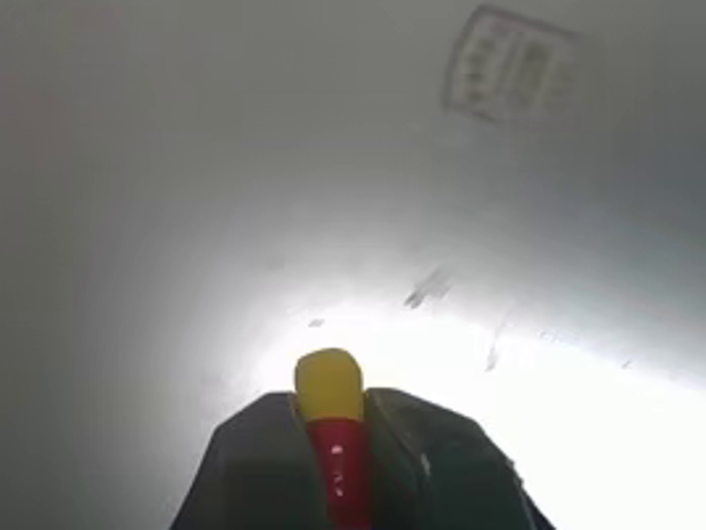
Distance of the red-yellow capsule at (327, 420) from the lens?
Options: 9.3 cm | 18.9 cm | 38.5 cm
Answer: 9.3 cm
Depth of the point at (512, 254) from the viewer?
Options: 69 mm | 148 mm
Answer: 148 mm
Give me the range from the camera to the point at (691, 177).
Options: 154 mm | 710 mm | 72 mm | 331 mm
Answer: 154 mm
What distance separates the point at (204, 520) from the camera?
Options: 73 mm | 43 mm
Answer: 73 mm
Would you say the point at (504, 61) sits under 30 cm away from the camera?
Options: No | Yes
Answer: Yes
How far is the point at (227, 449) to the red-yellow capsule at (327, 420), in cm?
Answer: 1.4 cm.
